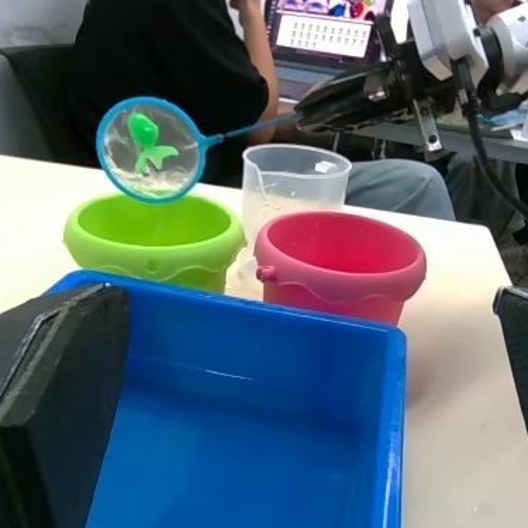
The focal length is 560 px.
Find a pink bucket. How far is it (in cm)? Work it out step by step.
Position in the image: (342, 275)
Endpoints: (254, 249), (424, 278)
Span in pixels = √((424 − 254)² + (278 − 249)²) = 172 px
Real span ≈ 10.8 cm
Distance from the camera = focal length × real span / span in pixels = 560 × 10.8 / 172 = 35.2 cm
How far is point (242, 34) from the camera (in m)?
1.03
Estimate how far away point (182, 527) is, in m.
0.25
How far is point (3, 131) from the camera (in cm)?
88.3
